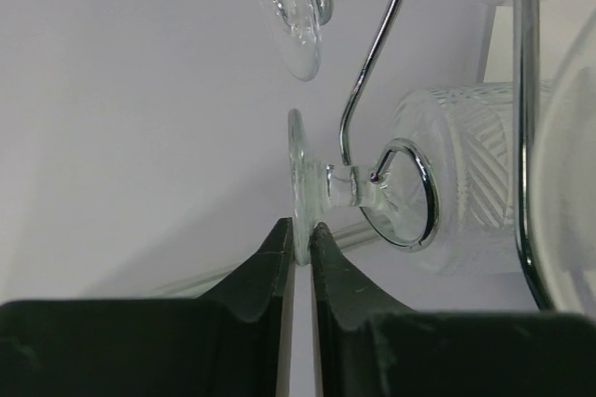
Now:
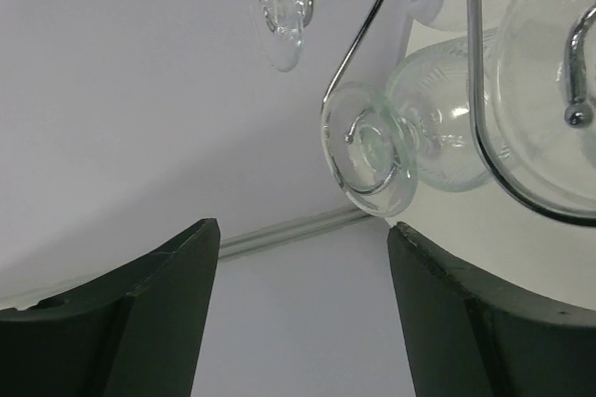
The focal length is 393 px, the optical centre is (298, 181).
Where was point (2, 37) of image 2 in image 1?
[68, 65]
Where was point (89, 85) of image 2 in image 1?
[151, 99]
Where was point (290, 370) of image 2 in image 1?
hidden
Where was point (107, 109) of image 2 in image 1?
[171, 121]
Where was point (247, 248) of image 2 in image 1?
hidden
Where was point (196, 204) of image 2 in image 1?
[270, 205]
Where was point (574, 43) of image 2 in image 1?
moved
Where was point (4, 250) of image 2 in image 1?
[100, 258]
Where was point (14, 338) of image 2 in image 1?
on the gripper
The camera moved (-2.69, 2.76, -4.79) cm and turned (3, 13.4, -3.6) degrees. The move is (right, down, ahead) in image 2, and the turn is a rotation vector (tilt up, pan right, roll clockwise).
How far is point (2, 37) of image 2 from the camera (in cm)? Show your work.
Match in image 1: (68, 65)
Lens distortion: small
Without the rotation = (68, 65) rotated by (-3, -13.4, 3.6) degrees = (-63, 48)
Parallax in x = -63 - 2 = -65 px
Pixels from centre = -63 - 298 = -361 px
Depth = (focal length · move right - pixels from centre · move ahead) / parallax = (393 · (-2.69) - (-361) · (-4.79)) / (-65) = (-1057.17 - 1729.19) / (-65) = -2786.36 / (-65) = 42.9 cm
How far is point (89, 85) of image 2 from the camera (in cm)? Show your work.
Match in image 1: (151, 99)
Lens distortion: small
Without the rotation = (151, 99) rotated by (-3, -13.4, 3.6) degrees = (42, 98)
Parallax in x = 42 - 89 = -47 px
Pixels from centre = 42 - 298 = -256 px
Depth = (focal length · move right - pixels from centre · move ahead) / parallax = (393 · (-2.69) - (-256) · (-4.79)) / (-47) = (-1057.17 - 1226.24) / (-47) = -2283.41 / (-47) = 48.6 cm
